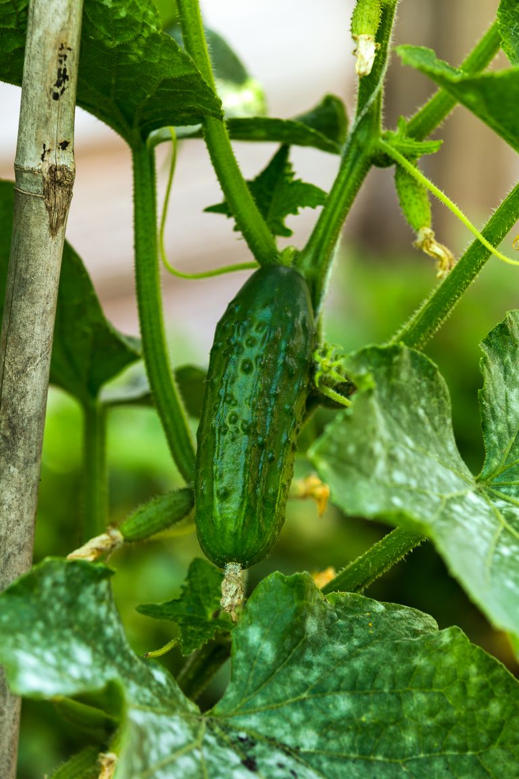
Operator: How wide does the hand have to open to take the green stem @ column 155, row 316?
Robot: 0.3 inches
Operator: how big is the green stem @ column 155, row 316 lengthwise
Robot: 4.7 inches
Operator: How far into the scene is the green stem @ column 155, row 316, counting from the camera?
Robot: 19.9 inches
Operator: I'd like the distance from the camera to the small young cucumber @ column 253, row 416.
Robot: 18.3 inches
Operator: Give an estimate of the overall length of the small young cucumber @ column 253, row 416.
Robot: 4.0 inches
